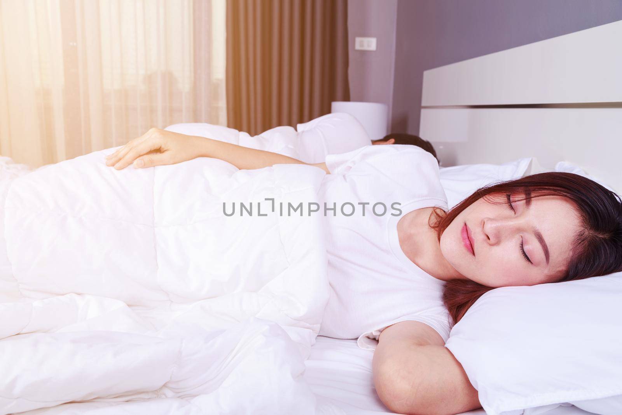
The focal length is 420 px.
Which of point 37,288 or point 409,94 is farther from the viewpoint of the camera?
point 409,94

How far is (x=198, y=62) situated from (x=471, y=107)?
2.09m

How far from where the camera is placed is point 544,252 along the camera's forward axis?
86 centimetres

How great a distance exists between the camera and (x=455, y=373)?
777 millimetres

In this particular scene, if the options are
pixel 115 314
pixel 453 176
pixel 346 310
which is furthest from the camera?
pixel 453 176

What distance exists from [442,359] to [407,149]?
0.64 m

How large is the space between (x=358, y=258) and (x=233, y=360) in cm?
46

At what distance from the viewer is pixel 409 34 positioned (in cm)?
321

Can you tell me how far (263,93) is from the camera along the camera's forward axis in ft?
10.9

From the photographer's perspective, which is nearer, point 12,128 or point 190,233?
point 190,233

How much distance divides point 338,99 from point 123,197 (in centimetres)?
263

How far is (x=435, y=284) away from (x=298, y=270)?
39 cm

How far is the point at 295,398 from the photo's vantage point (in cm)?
63

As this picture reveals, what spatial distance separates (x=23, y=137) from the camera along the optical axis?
9.39ft

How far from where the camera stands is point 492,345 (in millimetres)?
738

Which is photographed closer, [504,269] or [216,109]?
[504,269]

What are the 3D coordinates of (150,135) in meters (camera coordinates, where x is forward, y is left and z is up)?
(1.15, 0.44, 0.20)

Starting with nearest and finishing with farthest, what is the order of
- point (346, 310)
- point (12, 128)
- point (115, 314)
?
1. point (115, 314)
2. point (346, 310)
3. point (12, 128)

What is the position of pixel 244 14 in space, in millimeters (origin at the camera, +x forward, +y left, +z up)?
(3150, 502, 1448)

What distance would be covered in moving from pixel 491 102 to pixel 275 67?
1.94 metres

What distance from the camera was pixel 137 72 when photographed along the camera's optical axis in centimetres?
304

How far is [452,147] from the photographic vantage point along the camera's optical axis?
2182mm

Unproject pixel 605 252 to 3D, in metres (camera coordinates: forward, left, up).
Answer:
(0.88, -0.62, -0.09)
